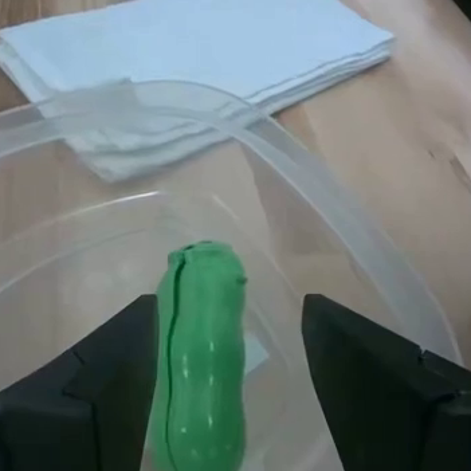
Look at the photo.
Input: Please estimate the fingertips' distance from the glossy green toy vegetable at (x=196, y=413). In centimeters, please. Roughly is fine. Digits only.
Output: 3
